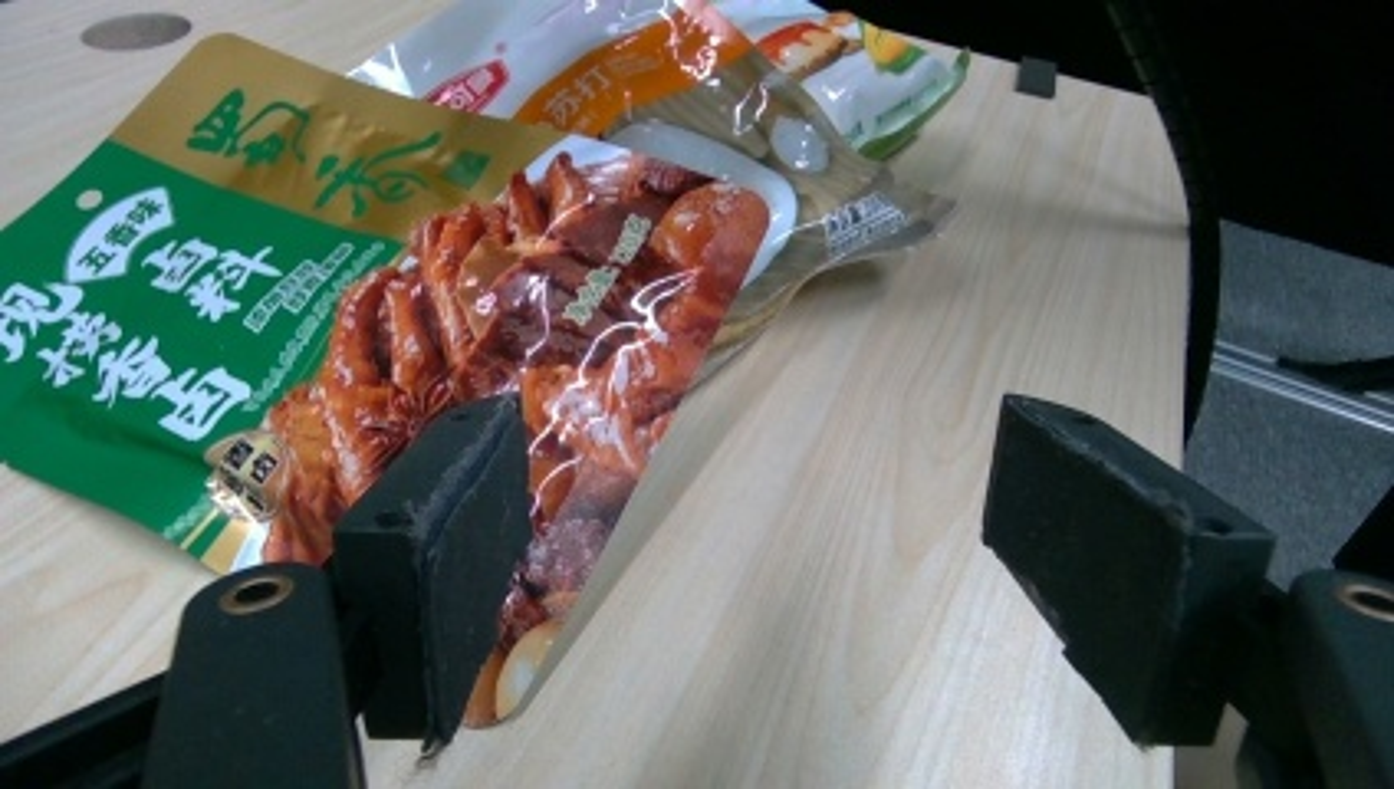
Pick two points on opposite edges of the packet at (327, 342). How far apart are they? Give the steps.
Actual size ~ 15.7 cm
Edges: (211, 563), (449, 112)
Size in pixels = sqrt((449 - 211)**2 + (563 - 112)**2) = 510 px
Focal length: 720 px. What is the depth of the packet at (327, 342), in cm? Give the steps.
Depth = focal length * actual size / size in pixels = 720 * 15.7 / 510 = 22.2 cm
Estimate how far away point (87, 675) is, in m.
0.16
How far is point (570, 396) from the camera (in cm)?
18.9
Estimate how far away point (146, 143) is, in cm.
24.7
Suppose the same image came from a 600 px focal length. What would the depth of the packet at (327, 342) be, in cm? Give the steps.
Depth = focal length * actual size / size in pixels = 600 * 15.7 / 510 = 18.5 cm
